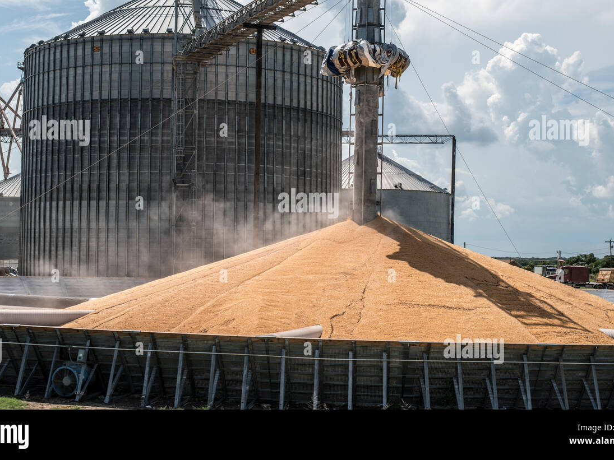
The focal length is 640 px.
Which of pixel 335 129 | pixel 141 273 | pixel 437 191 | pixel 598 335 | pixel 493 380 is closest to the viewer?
pixel 493 380

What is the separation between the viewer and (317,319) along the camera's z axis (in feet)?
63.2

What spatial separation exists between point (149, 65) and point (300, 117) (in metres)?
11.9

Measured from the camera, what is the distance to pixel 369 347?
15887 mm

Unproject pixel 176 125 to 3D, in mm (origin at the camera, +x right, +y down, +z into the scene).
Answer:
(-9042, -7248, 44676)

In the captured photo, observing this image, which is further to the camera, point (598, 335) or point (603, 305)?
point (603, 305)

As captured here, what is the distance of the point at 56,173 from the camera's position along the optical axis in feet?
163

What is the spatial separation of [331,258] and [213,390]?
8.59 m

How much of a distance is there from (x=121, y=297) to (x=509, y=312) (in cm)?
1337

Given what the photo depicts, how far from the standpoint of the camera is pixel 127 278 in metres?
39.6

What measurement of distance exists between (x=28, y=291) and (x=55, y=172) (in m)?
13.2

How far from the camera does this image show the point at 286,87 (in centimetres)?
4944

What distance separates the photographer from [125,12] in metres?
53.6

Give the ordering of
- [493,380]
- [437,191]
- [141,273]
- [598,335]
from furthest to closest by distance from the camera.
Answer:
[437,191] > [141,273] > [598,335] > [493,380]

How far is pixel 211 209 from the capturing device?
46.7m

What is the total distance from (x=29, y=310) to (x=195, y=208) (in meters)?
24.2

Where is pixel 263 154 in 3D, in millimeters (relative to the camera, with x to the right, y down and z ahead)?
(-3287, -5687, 48289)

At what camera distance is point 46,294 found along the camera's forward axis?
3950 centimetres

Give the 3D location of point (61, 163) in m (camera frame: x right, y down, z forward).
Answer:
(-18.78, -5.07, 49.29)

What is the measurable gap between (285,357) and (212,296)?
5968mm

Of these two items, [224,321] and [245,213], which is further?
[245,213]

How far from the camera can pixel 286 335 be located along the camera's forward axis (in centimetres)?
1708

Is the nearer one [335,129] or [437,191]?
[335,129]
